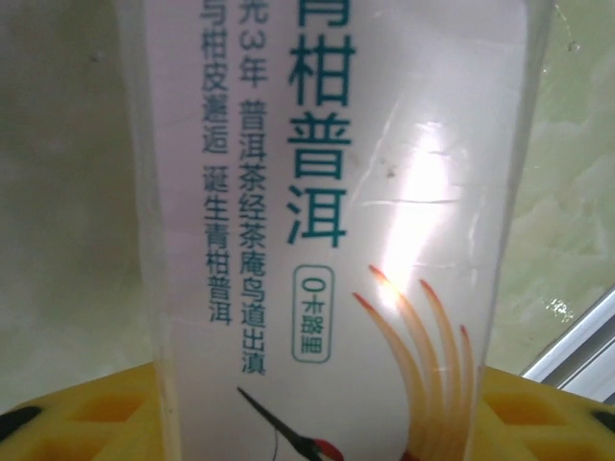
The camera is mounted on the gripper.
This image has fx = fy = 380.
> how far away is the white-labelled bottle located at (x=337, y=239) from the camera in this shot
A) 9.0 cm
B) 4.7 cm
B)
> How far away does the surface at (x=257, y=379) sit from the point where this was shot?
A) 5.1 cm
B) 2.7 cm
A)
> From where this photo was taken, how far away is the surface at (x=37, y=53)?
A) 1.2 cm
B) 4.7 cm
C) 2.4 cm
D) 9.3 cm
D)
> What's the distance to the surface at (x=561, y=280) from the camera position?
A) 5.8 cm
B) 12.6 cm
B)
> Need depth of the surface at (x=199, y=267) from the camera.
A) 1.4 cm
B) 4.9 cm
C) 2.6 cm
B)
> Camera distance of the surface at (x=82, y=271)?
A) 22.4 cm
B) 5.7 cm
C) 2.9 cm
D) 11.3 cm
D)
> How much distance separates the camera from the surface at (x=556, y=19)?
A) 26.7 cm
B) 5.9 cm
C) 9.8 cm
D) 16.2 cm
C)
